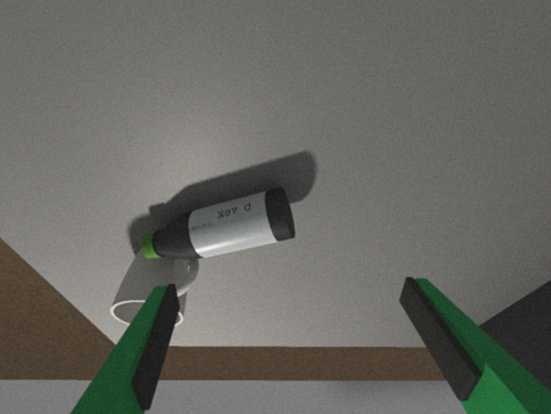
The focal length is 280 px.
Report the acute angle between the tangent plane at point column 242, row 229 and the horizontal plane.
34 degrees
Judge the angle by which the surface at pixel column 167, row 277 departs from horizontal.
85 degrees
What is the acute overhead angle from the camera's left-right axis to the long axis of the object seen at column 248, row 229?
17 degrees
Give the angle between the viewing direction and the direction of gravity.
47 degrees
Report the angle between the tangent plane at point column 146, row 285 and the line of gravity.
3 degrees
